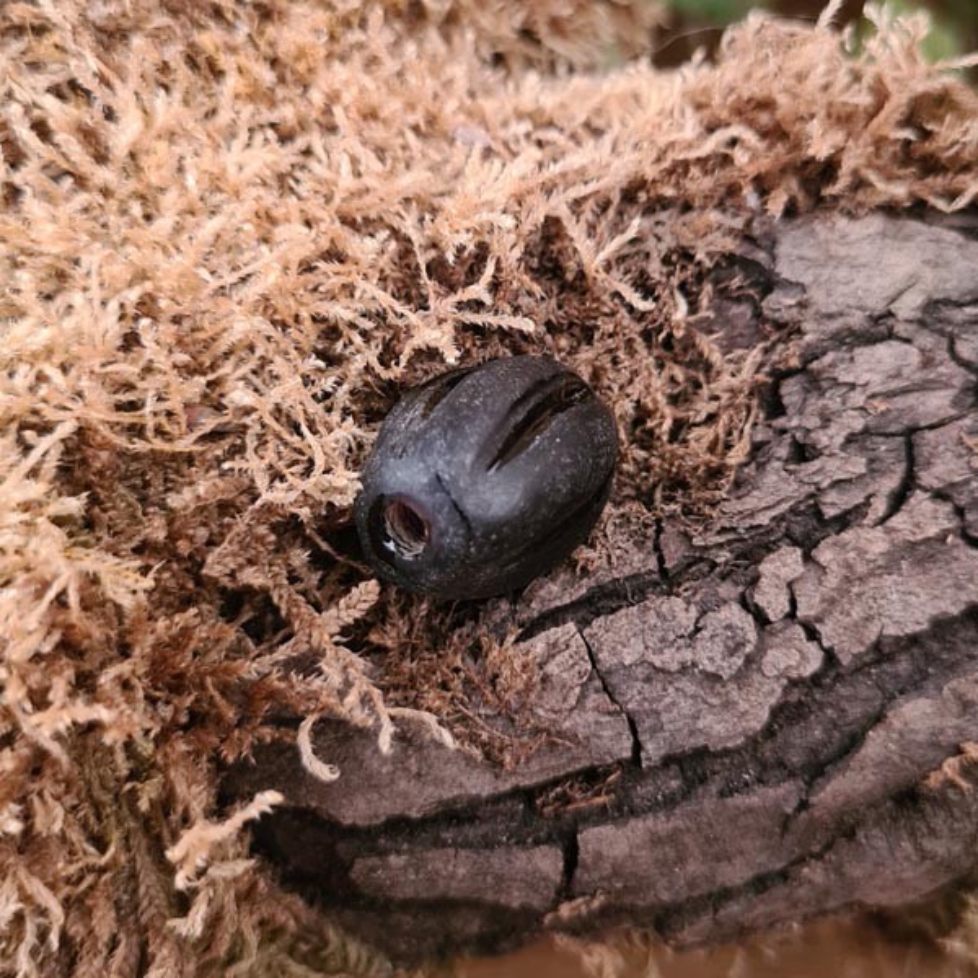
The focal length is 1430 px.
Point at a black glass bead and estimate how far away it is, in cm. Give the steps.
Position in the image: (486, 478)
Endpoints: (369, 559), (597, 400)
Size in pixels = √((597 - 369)² + (559 - 400)²) = 278 px
Actual size ≈ 1.7 cm
Depth = focal length × actual size / size in pixels = 1430 × 1.7 / 278 = 8.7 cm
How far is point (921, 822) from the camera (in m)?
0.09
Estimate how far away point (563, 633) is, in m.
0.09
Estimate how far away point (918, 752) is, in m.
0.09
